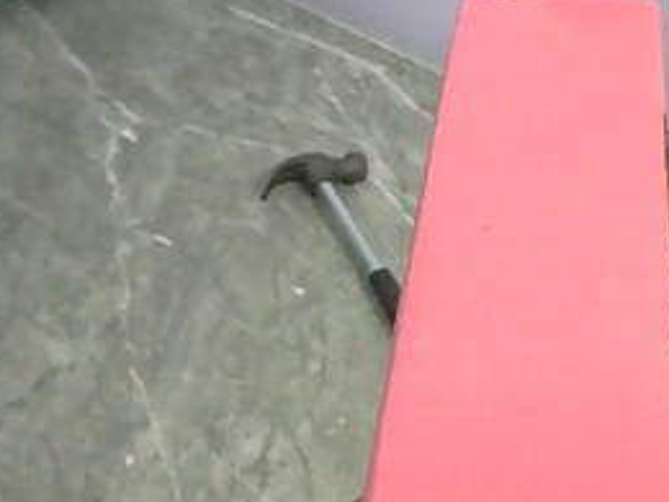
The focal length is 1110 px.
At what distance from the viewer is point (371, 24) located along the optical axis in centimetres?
82.4

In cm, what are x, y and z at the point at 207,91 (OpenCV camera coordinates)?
(-6.6, -8.9, 66.3)

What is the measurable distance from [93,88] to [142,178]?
0.068 m

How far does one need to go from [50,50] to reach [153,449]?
10.15 inches

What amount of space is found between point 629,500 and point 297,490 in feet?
1.352

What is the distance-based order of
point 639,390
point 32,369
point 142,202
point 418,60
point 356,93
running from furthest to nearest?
point 418,60, point 356,93, point 142,202, point 32,369, point 639,390

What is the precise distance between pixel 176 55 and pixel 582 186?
23.14 inches

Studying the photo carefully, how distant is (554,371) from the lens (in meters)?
0.092

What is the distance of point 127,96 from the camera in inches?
25.04

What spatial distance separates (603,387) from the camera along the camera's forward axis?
3.53 inches

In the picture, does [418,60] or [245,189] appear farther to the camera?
[418,60]

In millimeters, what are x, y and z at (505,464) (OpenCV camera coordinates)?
(13, 17, 86)

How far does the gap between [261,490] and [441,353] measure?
395 millimetres

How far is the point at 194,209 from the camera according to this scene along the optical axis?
23.18 inches

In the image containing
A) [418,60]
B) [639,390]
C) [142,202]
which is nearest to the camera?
[639,390]

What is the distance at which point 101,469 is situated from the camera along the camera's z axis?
462 millimetres

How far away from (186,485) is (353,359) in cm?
11.3

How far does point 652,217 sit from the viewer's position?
0.341 feet

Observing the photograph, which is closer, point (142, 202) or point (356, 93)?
point (142, 202)

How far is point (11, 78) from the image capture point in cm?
61.2

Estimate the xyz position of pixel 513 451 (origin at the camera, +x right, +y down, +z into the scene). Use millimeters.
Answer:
(14, 16, 86)

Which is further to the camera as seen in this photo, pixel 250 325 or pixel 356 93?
pixel 356 93

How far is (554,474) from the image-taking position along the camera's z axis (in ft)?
0.276
